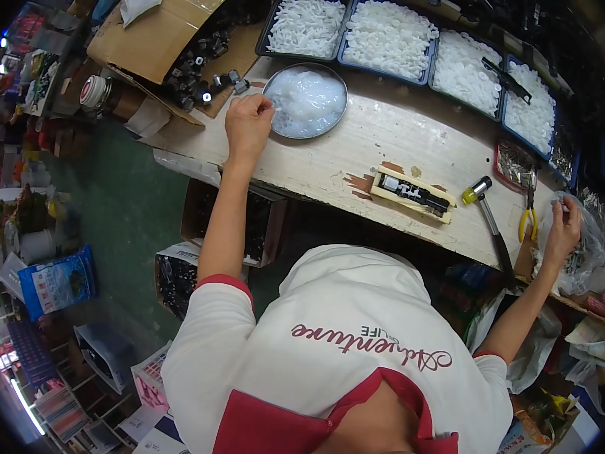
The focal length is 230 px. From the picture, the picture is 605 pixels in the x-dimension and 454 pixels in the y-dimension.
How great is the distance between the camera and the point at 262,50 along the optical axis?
0.318 meters

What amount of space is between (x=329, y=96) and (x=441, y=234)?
293 millimetres

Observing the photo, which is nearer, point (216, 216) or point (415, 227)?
point (216, 216)

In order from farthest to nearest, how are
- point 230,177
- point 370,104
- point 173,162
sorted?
point 173,162 → point 370,104 → point 230,177

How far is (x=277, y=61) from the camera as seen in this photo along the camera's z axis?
360 mm

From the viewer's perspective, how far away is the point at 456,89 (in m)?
0.263

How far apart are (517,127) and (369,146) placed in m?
0.286

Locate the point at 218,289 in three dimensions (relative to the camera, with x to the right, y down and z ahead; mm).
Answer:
(-98, 72, 252)

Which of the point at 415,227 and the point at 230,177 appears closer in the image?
the point at 230,177

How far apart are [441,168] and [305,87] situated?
0.262 meters

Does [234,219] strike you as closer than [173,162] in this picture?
Yes

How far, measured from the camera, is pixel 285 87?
33.7 centimetres

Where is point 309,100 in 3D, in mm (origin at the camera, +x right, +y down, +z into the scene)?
(9, -199, 329)

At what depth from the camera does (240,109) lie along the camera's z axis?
0.264m

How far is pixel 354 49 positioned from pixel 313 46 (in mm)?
75

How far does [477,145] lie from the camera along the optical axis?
31.1 centimetres

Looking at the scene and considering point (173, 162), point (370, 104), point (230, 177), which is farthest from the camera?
point (173, 162)

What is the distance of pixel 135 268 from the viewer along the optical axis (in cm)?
130.4

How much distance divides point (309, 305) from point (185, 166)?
0.361 metres

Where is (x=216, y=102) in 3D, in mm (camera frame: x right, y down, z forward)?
(-168, -238, 383)

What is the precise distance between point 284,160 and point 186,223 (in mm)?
603

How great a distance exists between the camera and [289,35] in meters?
0.304

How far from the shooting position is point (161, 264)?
0.854m
